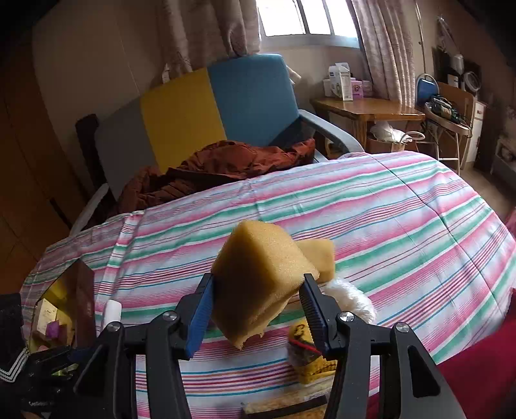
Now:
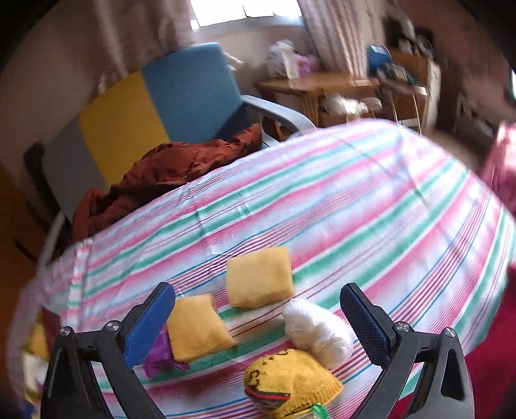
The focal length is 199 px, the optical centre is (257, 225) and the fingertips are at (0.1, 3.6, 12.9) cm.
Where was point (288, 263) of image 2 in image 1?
[333, 253]
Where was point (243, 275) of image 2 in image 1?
[296, 255]
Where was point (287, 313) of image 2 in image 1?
[329, 287]
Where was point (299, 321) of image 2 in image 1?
[337, 295]
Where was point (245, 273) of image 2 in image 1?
[299, 254]
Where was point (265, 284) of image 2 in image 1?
[314, 266]
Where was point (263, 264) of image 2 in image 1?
[314, 249]
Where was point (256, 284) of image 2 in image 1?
[307, 264]
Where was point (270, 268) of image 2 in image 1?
[319, 253]
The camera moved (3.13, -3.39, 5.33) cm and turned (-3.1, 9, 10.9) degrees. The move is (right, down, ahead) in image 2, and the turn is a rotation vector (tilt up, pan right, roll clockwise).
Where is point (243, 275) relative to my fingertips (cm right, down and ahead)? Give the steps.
Match in image 1: (296, 255)
Lens distortion: small
Corrected for the turn = (296, 255) rotated by (3.1, -9, -10.9) degrees = (268, 239)
Parallax in y = 239 - 275 = -36 px
Pixels from centre = 239 - 225 = 14 px
Depth = (focal length * move down - pixels from centre * move ahead) / parallax = (199 * (-3.39) - 14 * 5.33) / (-36) = (-674.61 - 74.62) / (-36) = -749.23 / (-36) = 20.8 cm
Right of the camera = (x - centre x) * depth / focal length = (243 - 257) * 20.8 / 199 = -1.5 cm
Down from the camera = (y - centre y) * depth / focal length = (275 - 225) * 20.8 / 199 = 5.2 cm
Offset = (right, down, depth) - fingertips = (-1.5, 5.2, 20.8) - (0.1, 3.6, 12.9) = (-1.6, 1.6, 7.9) cm
Between the fingers? no
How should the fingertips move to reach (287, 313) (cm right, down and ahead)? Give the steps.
Match in image 1: (329, 287)
Lens distortion: small
Corrected for the turn = (329, 287) rotated by (3.1, -9, -10.9) degrees = (303, 262)
Parallax in y = 262 - 313 = -51 px
Pixels from centre = 262 - 225 = 37 px
Depth = (focal length * move down - pixels from centre * move ahead) / parallax = (199 * (-3.39) - 37 * 5.33) / (-51) = (-674.61 - 197.21) / (-51) = -871.82 / (-51) = 17.1 cm
Right of the camera ~ 2.8 cm
Down from the camera ~ 8.2 cm
Offset = (right, down, depth) - fingertips = (2.8, 8.2, 17.1) - (0.1, 3.6, 12.9) = (2.7, 4.6, 4.2) cm
Between the fingers? no
